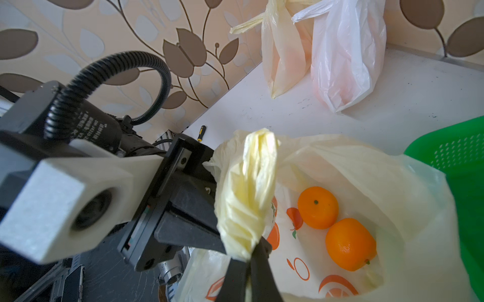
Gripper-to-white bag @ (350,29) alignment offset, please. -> Right by 20.3cm / up by 13.4cm
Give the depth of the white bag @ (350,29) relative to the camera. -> 33.5cm
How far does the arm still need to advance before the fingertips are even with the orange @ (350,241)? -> 11.1cm
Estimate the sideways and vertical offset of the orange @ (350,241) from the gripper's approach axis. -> Right by 15.8cm / down by 14.8cm
